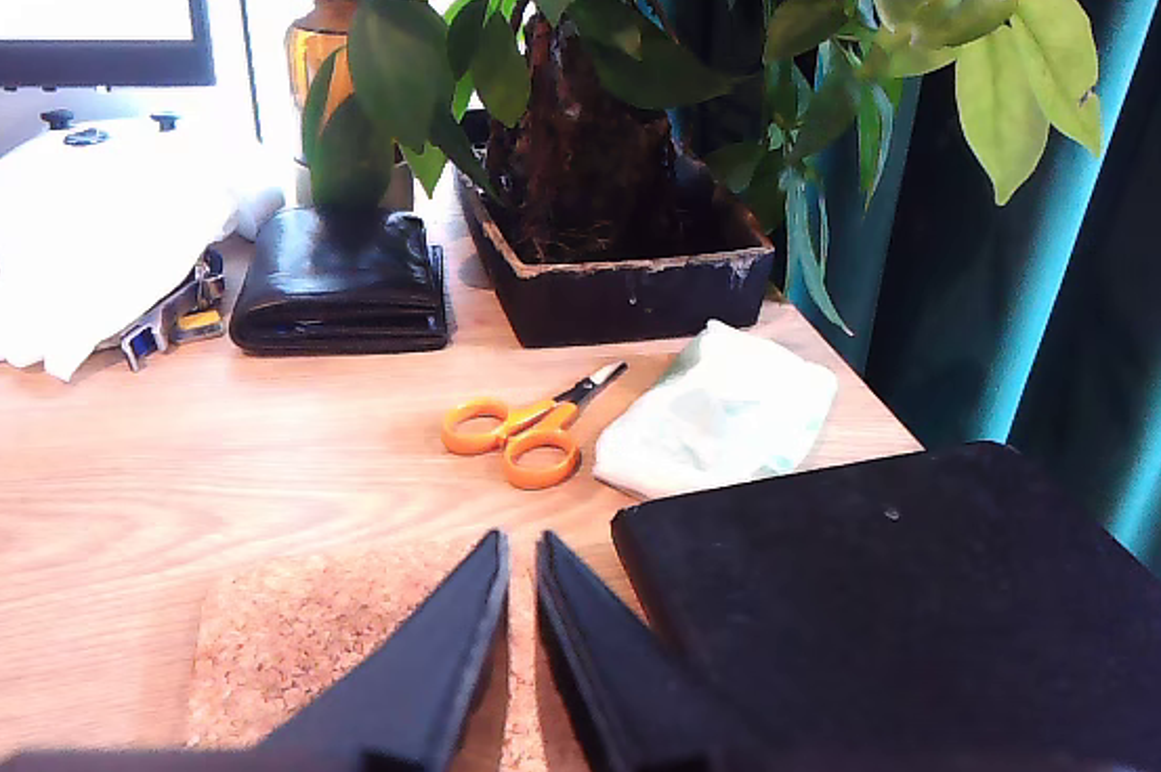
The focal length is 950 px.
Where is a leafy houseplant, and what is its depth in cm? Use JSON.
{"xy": [895, 7], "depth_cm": 34.1}
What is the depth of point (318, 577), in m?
0.300
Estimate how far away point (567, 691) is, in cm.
9.8
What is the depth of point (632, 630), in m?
0.100
